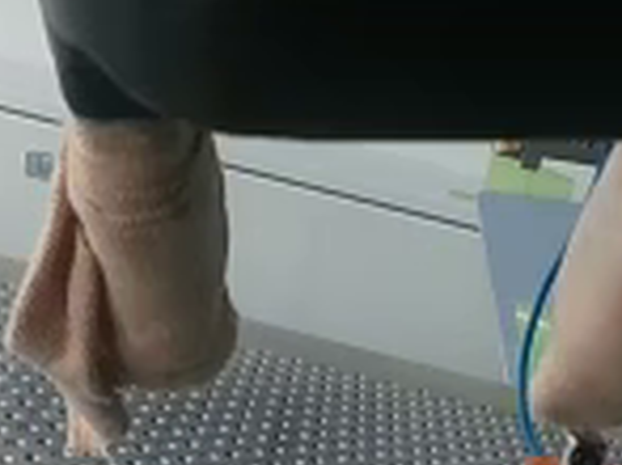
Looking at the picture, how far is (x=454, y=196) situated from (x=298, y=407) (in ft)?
2.176

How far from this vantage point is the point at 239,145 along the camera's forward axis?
1.315 meters

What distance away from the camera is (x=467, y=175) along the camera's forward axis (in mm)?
1330

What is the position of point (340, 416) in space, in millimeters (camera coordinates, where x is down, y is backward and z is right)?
(100, -693, 16)

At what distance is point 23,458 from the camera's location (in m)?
0.538

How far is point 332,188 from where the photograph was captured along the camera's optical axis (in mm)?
1322

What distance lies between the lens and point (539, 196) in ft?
4.445

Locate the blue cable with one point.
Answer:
[531,348]

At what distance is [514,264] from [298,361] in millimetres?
337

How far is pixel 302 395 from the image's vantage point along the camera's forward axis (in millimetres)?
716

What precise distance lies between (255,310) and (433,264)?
0.190 m

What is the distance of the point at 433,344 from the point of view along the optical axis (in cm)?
132.3

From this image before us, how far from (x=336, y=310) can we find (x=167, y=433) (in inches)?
28.47

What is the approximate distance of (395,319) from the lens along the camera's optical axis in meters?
1.323

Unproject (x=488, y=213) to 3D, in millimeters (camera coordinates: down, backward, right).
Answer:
(-18, -1203, 167)
